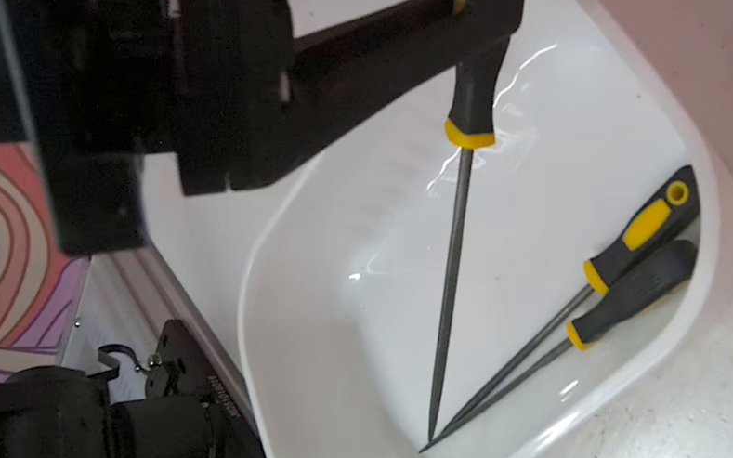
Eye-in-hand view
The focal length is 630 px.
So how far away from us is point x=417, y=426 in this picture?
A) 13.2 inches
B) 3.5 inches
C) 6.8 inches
A
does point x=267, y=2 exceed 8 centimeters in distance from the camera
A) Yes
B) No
A
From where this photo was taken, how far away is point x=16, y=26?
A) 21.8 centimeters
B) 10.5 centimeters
B
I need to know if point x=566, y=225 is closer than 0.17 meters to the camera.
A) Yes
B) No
B
